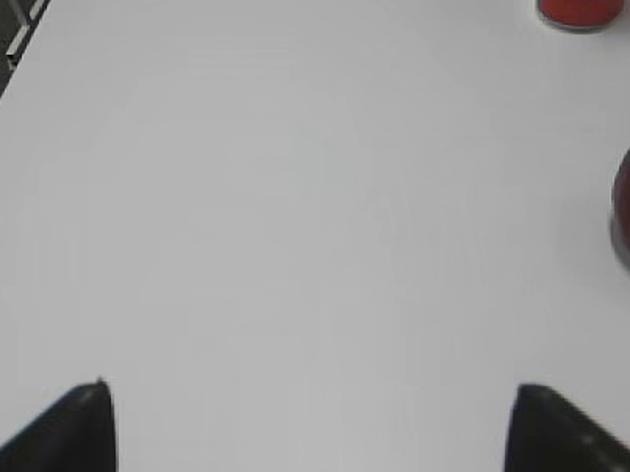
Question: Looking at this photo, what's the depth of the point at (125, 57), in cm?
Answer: about 51.5cm

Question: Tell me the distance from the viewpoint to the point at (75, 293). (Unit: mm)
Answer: about 396mm

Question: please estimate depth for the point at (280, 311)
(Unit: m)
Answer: about 0.381m

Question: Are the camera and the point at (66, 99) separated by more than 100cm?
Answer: no

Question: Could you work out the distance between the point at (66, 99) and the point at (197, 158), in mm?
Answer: about 108mm

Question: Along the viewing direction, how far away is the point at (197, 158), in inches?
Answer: about 17.7in

